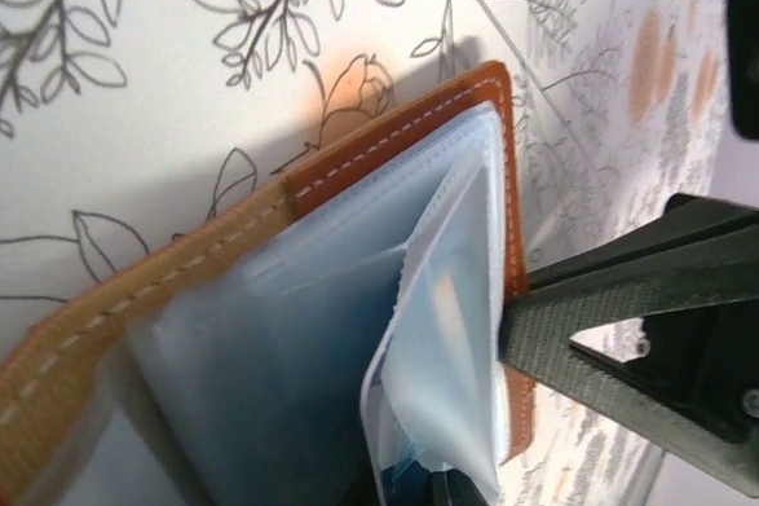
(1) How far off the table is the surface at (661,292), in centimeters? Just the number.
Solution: 4
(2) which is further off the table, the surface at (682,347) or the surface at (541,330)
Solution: surface at (682,347)
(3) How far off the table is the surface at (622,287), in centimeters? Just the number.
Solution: 3
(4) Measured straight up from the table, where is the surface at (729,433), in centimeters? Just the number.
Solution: 6
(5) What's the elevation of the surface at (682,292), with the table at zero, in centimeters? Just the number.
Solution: 4
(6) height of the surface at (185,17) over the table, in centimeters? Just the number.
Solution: 0
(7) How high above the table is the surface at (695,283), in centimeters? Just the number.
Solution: 4
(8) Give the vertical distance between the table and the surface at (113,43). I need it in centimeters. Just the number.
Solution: 0
